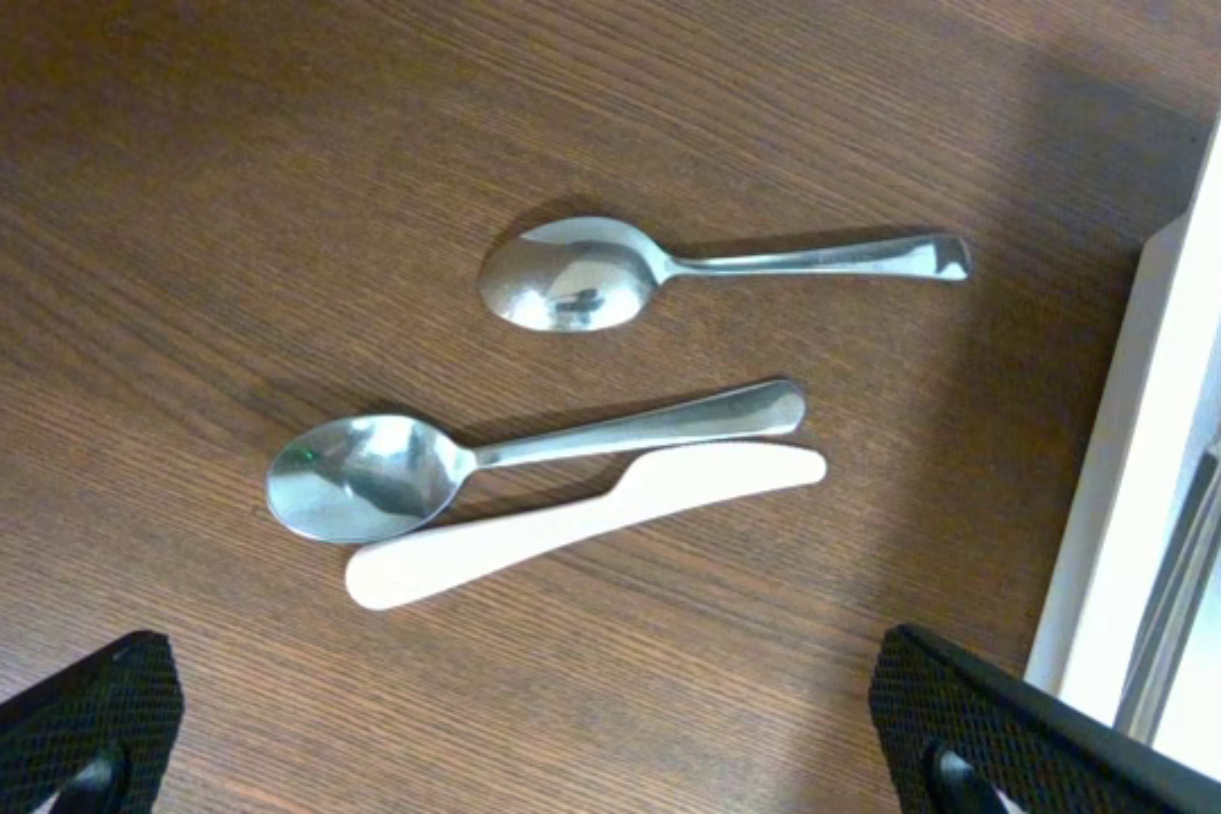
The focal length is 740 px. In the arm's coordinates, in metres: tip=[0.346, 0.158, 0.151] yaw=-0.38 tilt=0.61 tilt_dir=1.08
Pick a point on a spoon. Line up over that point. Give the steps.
Spoon: at (570, 279)
Where the gripper would land: (491, 576)
Gap right in the picture ≈ 0.027 m
Gap up in the picture ≈ 0.105 m
Picture right, in the arm's axes = (cos(yaw), sin(yaw)) = (cos(-0.38), sin(-0.38)) = (0.929, -0.371)
Picture up, in the arm's axes = (-sin(yaw), cos(yaw)) = (0.371, 0.929)
Move = gap right × picture right + gap up × picture up = 0.027 × (0.929, -0.371) + 0.105 × (0.371, 0.929) = (0.064, 0.088) m
Goal = tip + move = (0.346, 0.158) + (0.064, 0.088) = (0.410, 0.246) m
Distance to move = √(0.064² + 0.088²) = 0.109 m
Lined up already (within 0.02 m)? 0.109 ≥ 0.02, so no
